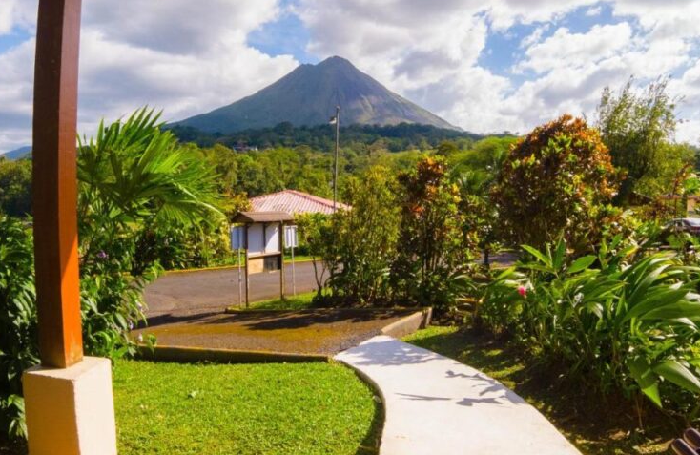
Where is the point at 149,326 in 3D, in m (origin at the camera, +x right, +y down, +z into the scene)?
(-3.47, 1.71, 8.59)

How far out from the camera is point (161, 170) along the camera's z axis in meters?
3.55

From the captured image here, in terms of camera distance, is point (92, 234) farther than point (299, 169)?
No

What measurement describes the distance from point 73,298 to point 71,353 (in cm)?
27

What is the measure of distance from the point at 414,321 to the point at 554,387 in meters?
3.29

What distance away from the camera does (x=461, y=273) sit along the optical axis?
8491 millimetres

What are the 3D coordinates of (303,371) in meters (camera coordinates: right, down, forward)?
(-0.50, 1.54, 5.36)

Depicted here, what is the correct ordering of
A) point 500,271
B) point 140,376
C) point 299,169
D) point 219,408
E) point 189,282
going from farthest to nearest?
1. point 299,169
2. point 189,282
3. point 500,271
4. point 140,376
5. point 219,408

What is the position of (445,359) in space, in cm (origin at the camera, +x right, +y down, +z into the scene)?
(105, 144, 551)

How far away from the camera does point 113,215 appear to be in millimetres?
3679

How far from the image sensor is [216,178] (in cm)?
440

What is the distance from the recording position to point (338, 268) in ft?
32.5

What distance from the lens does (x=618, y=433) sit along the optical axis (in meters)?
3.62

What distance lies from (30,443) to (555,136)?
619 cm

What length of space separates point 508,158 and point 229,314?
5.83 m

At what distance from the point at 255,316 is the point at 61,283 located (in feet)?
22.2

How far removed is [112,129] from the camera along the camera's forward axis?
140 inches

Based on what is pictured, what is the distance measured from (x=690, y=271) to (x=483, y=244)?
15.3ft

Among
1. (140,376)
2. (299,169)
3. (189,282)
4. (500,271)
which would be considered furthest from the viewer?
(299,169)

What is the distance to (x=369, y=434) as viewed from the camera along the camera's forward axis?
12.1 ft

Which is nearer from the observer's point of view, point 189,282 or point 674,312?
point 674,312

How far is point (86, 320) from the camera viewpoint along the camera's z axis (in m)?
3.43

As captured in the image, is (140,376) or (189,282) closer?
(140,376)
